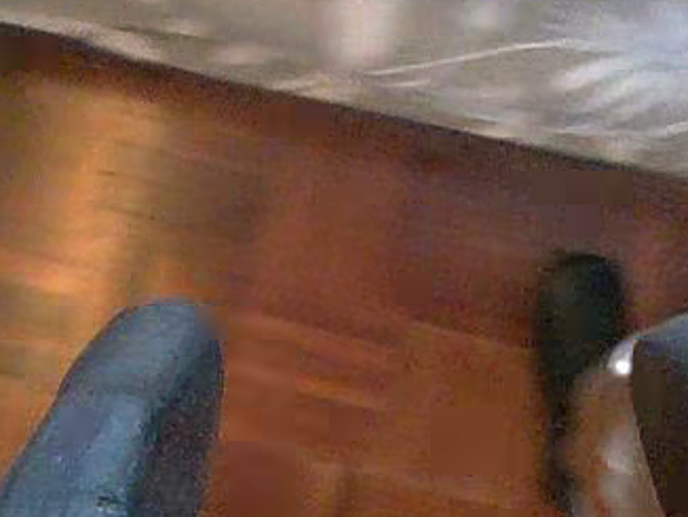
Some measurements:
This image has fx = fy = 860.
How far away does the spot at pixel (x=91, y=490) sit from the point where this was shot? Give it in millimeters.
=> 63
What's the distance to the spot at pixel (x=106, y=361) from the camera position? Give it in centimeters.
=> 8.1
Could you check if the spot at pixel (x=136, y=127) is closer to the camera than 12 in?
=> no
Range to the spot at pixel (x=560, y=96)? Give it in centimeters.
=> 35.1
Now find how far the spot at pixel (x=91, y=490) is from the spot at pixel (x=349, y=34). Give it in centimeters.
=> 27.8
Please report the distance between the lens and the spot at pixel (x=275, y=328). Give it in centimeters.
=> 67.1
